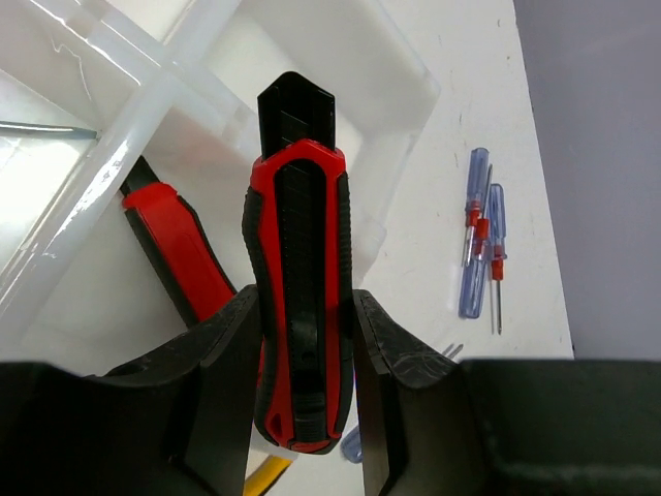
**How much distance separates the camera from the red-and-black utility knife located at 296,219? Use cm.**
12.0 cm

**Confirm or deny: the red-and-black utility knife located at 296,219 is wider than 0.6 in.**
yes

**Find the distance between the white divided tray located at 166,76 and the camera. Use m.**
0.153 m

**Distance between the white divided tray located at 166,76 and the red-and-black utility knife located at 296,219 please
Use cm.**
8.4 cm

